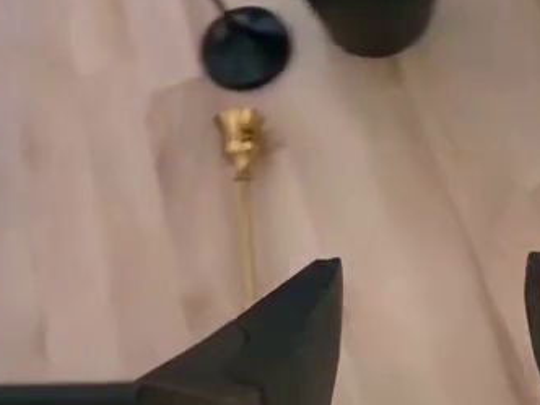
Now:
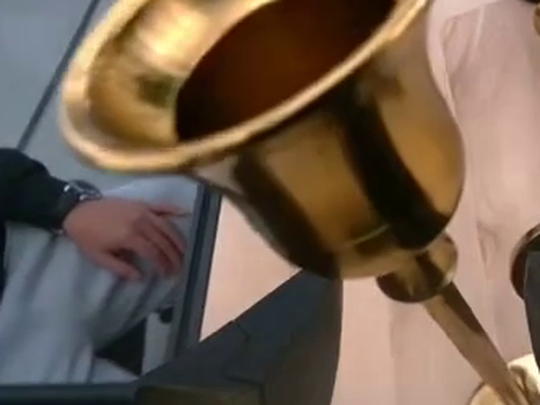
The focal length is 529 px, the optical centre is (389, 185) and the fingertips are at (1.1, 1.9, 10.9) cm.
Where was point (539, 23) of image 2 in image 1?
[219, 128]
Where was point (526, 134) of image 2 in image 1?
[215, 223]
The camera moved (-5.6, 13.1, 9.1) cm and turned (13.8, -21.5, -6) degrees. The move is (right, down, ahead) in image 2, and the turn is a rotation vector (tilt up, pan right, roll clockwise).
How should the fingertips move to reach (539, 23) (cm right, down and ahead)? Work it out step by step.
Match in image 1: (219, 128)
Lens distortion: small
With the camera's turn undone = (219, 128) rotated by (-13.8, 21.5, 6) degrees = (423, 251)
Disparity in y = 251 - 23 = 228 px
Pixels from centre = 251 - 185 = 66 px
Depth = (focal length * move down - pixels from centre * move ahead) / disparity = (529 * 13.1 - 66 * 9.1) / 228 = (6929.9 - 600.6) / 228 = 6329.3 / 228 = 27.8 cm
Right of the camera = (x - centre x) * depth / focal length = (539 - 389) * 27.8 / 529 = 7.9 cm
Down from the camera = (y - centre y) * depth / focal length = (23 - 185) * 27.8 / 529 = -8.5 cm
From the fingertips = (right, down, depth) - fingertips = (7.9, -8.5, 27.8) - (1.1, 1.9, 10.9) = (6.8, -10.4, 16.9) cm
Would the fingertips close on that exact spot? no
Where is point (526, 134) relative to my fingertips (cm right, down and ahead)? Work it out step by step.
Match in image 1: (215, 223)
Lens distortion: small
With the camera's turn undone = (215, 223) rotated by (-13.8, 21.5, 6) degrees = (407, 343)
Disparity in y = 343 - 134 = 209 px
Pixels from centre = 343 - 185 = 158 px
Depth = (focal length * move down - pixels from centre * move ahead) / disparity = (529 * 13.1 - 158 * 9.1) / 209 = (6929.9 - 1437.8) / 209 = 5492.1 / 209 = 26.3 cm
Right of the camera = (x - centre x) * depth / focal length = (526 - 389) * 26.3 / 529 = 6.8 cm
Down from the camera = (y - centre y) * depth / focal length = (134 - 185) * 26.3 / 529 = -2.5 cm
From the fingertips = (right, down, depth) - fingertips = (6.8, -2.5, 26.3) - (1.1, 1.9, 10.9) = (5.7, -4.4, 15.4) cm
Would the fingertips close on that exact spot? no
